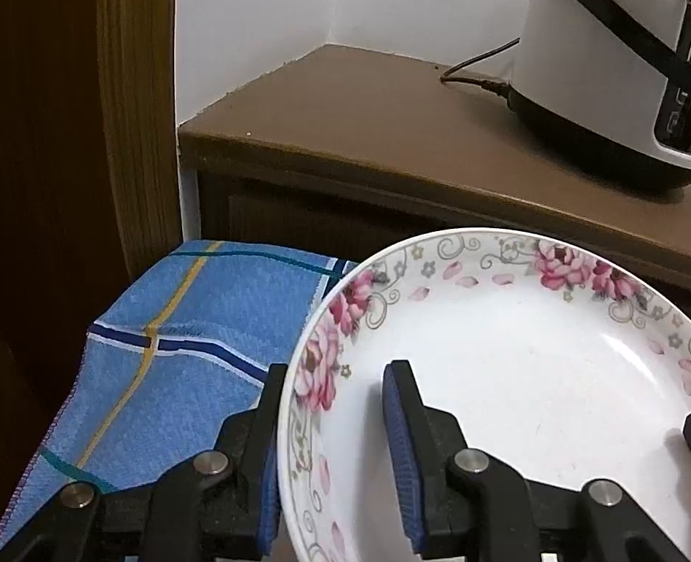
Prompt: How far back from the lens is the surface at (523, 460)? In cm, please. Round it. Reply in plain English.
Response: Looking through the camera, the surface at (523, 460) is about 13 centimeters away.

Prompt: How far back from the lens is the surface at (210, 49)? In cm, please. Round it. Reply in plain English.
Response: Looking through the camera, the surface at (210, 49) is about 28 centimeters away.

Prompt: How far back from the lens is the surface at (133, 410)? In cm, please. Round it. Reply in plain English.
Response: Looking through the camera, the surface at (133, 410) is about 17 centimeters away.

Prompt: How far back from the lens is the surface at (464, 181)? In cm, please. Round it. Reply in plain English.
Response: Looking through the camera, the surface at (464, 181) is about 27 centimeters away.

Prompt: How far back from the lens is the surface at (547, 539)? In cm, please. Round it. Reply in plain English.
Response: Looking through the camera, the surface at (547, 539) is about 6 centimeters away.

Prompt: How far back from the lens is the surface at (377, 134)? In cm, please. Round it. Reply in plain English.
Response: Looking through the camera, the surface at (377, 134) is about 31 centimeters away.

